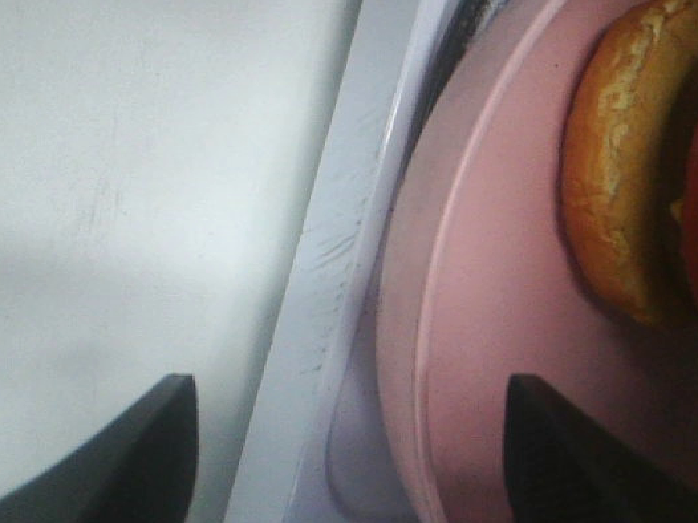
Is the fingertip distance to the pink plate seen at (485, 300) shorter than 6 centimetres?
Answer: no
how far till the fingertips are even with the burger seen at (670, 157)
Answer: Roughly 9.1 centimetres.
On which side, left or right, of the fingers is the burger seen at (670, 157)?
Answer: The answer is right.
